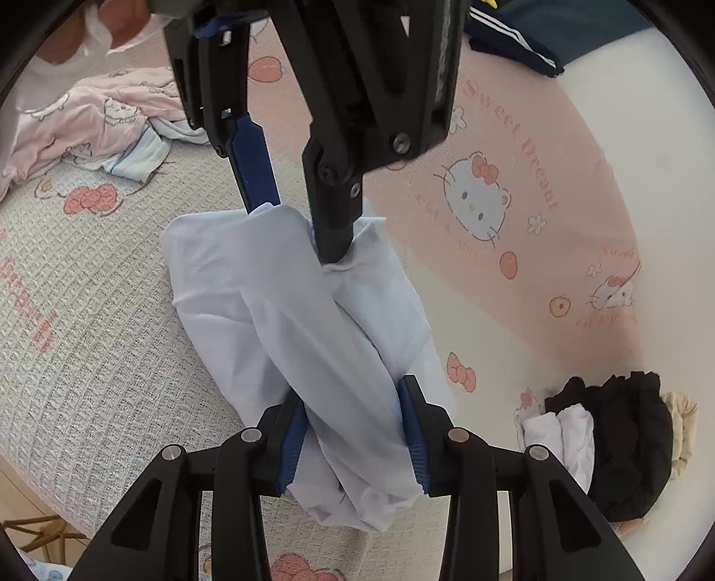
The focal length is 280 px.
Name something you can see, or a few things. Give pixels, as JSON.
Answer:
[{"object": "dark striped garment", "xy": [513, 35]}]

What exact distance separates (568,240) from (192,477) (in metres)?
0.744

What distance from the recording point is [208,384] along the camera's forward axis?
146mm

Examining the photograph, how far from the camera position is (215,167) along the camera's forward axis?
0.746 feet

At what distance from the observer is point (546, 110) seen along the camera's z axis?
34.4cm

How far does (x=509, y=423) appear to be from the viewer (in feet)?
1.093

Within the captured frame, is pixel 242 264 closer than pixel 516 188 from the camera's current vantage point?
Yes

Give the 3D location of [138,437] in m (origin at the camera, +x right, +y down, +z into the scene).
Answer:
(-0.126, 0.076, 0.107)

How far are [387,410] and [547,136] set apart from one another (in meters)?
0.613

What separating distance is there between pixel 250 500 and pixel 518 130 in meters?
0.624

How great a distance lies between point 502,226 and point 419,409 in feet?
1.768

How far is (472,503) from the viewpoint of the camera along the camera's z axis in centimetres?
5.0

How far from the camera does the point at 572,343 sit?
585 mm

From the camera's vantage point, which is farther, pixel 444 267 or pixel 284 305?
pixel 444 267

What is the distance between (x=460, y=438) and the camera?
7.5cm

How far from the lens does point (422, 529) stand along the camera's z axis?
0.604ft

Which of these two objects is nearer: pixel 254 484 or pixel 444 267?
pixel 254 484

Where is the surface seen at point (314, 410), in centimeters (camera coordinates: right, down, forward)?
(-1.7, 4.3, 10.6)
